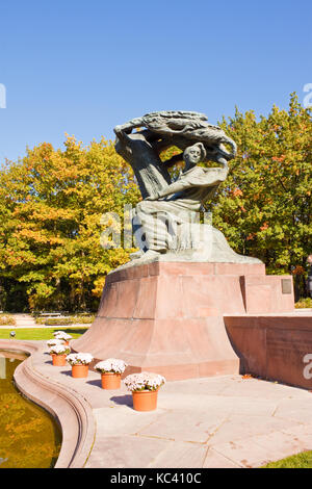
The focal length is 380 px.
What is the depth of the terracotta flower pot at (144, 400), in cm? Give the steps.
Endpoints: (132, 400), (157, 400)
True span ≈ 33.1 cm
Span in the image = 157 - 132 = 25 px
Depth = focal length · true span / span in the image = 380 · 33.1 / 25 = 503.1 cm
